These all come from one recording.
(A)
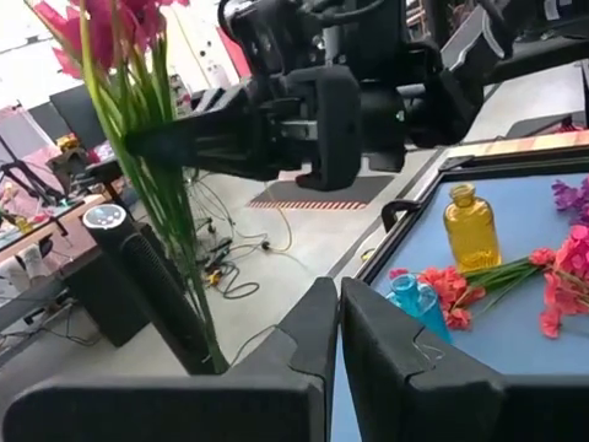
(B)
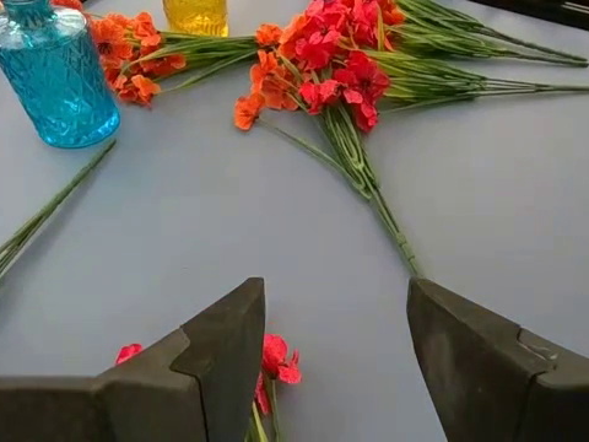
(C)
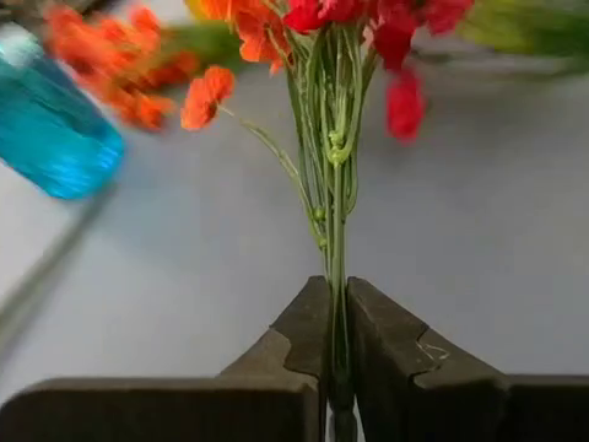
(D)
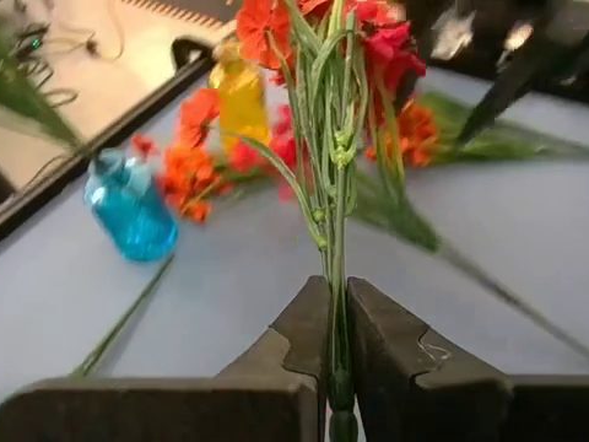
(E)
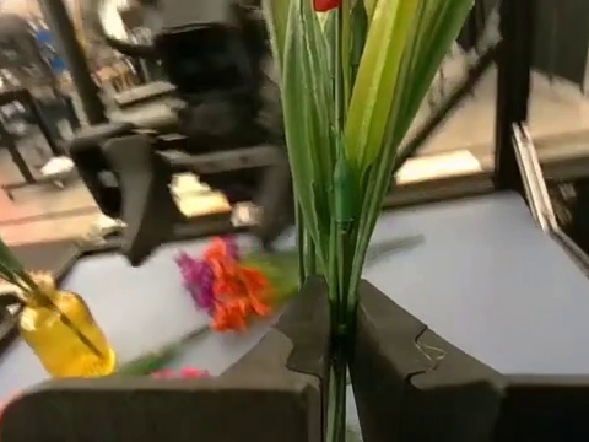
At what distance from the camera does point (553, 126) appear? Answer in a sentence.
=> In camera coordinates, point (553, 126) has a depth of 9.2 feet.
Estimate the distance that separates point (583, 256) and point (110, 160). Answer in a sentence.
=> The distance from point (583, 256) to point (110, 160) is 1.6 feet.
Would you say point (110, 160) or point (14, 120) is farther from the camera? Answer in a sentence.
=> Looking at point (110, 160) and point (14, 120), the one further back is point (14, 120).
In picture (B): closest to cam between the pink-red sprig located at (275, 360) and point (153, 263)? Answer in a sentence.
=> Comparing the pink-red sprig located at (275, 360) and point (153, 263), the smaller distance from the camera belongs to the pink-red sprig located at (275, 360).
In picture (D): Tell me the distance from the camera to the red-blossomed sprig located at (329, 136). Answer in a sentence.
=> The camera is separated from the red-blossomed sprig located at (329, 136) by 0.4 feet.
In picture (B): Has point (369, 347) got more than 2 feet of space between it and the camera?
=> No
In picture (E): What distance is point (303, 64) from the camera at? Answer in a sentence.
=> The z-distance from the camera to point (303, 64) is 0.3 feet.
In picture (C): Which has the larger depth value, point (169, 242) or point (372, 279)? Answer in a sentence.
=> Comparing how far point (169, 242) and point (372, 279) are from the camera, the farther is point (169, 242).
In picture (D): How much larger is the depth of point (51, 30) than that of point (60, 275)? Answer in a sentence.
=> Along the viewing axis, point (51, 30) lies beyond point (60, 275) by 7.3 feet.
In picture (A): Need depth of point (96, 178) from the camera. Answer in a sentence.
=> The distance between the lens and point (96, 178) is 10.0 feet.
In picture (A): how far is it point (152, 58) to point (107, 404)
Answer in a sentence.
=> Going straight from point (152, 58) to point (107, 404) covers 0.8 feet.
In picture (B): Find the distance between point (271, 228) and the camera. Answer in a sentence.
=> Point (271, 228) is at a depth of 0.9 feet.
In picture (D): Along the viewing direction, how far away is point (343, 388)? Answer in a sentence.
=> The photo places point (343, 388) at a depth of 0.3 feet.
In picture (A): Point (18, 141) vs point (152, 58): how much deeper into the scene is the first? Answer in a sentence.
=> From the camera, point (18, 141) is more distant than point (152, 58) by 9.7 feet.
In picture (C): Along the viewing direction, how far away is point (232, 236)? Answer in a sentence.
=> The camera is separated from point (232, 236) by 0.7 feet.
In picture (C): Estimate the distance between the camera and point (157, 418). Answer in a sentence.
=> From the look of it, point (157, 418) is 0.1 feet from the camera.
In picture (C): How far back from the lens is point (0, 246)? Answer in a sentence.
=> Seen from the camera, point (0, 246) lies at a depth of 0.8 feet.
